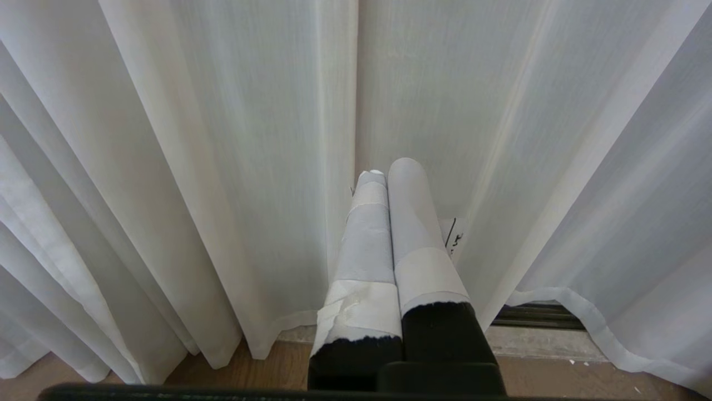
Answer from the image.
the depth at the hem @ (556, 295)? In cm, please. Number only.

87.8

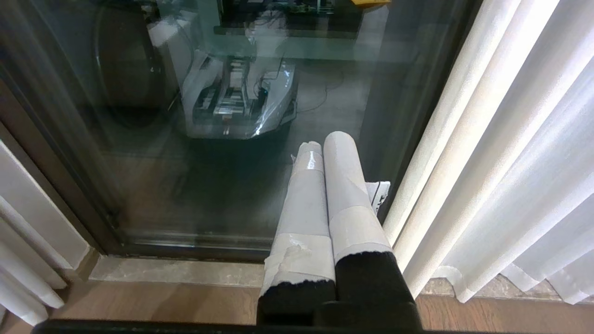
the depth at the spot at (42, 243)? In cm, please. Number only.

79.3

